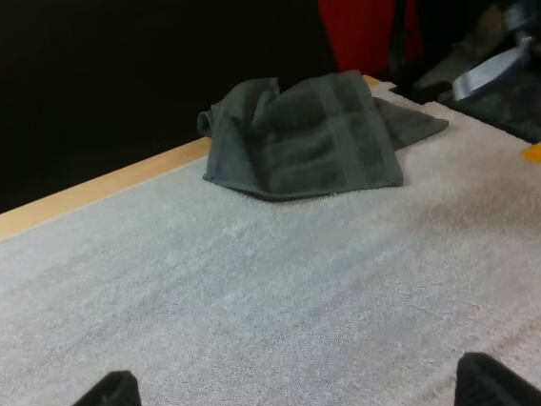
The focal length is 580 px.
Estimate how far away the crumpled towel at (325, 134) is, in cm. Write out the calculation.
True size ~ 31.8 cm
Opposite edges: (210, 144), (447, 125)
Size in the image = sqrt((447 - 210)**2 + (144 - 125)**2) = 238 px
Depth = focal length * true size / size in the image = 580 * 31.8 / 238 = 77.5 cm
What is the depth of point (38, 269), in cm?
51.6
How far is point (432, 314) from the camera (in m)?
0.519
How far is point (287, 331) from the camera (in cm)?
51.2
